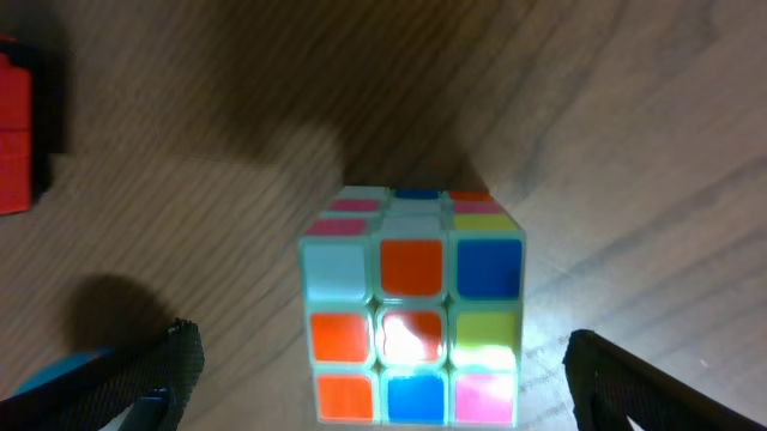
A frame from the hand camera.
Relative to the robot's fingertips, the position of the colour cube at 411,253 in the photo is higher.
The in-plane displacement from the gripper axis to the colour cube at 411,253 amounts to 0.8cm to the right and 2.4cm up.
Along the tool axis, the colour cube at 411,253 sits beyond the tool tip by 0.9cm.
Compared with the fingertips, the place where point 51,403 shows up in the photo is lower.
